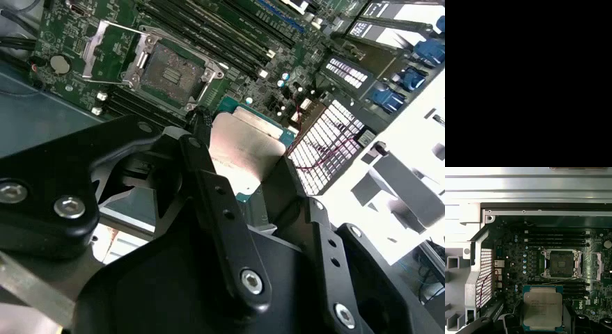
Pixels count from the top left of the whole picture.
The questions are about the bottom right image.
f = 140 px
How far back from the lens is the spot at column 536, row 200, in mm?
372 mm
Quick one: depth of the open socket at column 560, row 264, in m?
0.342 m
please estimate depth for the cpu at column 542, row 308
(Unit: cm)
15.0 cm
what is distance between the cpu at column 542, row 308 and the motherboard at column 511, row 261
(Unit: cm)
21.5 cm
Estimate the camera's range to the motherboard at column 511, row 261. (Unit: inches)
13.9 in
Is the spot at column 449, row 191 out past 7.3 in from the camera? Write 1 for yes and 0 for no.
1
